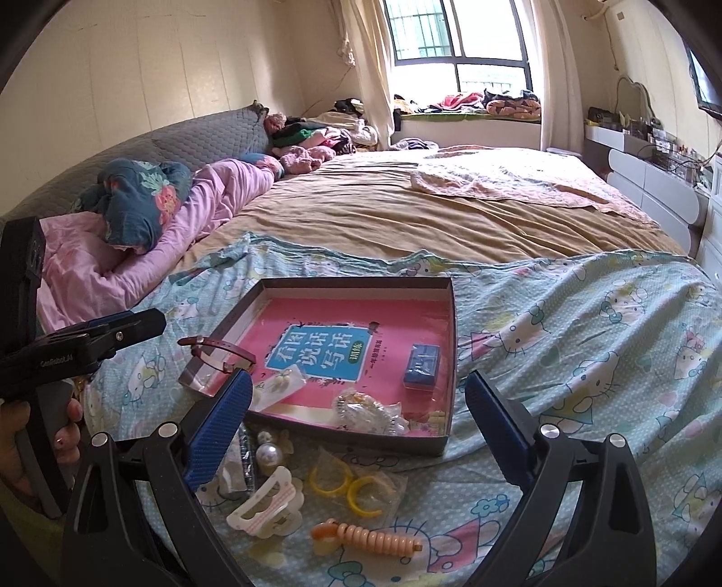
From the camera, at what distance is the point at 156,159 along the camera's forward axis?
1124mm

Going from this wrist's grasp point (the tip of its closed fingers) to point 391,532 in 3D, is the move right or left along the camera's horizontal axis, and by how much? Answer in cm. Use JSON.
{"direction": "right", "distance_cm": 2.4}

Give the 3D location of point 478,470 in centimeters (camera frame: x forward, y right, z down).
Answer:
(18.1, 10.0, 14.4)

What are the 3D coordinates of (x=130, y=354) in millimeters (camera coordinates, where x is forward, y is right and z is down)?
(382, -430, 108)

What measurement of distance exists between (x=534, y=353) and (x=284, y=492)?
280mm

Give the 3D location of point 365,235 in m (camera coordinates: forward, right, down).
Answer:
(0.607, 0.016, -0.137)

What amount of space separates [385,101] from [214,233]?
2.128 meters

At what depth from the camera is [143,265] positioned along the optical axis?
558 mm

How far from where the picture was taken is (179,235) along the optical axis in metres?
0.697

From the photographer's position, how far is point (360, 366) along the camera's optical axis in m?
0.303

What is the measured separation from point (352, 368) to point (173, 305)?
0.442 metres

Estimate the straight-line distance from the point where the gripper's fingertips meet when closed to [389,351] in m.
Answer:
0.188

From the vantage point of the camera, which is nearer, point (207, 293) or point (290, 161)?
point (207, 293)

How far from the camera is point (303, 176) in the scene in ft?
4.442

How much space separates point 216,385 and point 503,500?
0.339 metres

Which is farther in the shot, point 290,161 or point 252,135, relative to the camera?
point 252,135

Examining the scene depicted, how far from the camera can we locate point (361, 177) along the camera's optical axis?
1092mm

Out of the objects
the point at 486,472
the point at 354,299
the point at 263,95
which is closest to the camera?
the point at 486,472

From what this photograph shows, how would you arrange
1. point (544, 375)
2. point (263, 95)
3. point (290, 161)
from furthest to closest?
point (263, 95) > point (290, 161) > point (544, 375)

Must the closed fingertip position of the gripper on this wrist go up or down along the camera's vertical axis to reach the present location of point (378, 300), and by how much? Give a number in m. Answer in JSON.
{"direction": "up", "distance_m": 0.032}

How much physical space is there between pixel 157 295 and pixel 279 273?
1.098 feet

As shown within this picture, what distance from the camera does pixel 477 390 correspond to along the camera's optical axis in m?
0.099

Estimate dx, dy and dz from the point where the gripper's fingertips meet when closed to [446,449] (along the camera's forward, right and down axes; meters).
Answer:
(0.078, 0.075, 0.096)

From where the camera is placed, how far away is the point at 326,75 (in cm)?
219.1

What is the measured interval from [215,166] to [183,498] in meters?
1.192

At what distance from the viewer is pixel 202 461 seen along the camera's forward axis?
0.065 metres

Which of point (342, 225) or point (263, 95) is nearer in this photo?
point (342, 225)
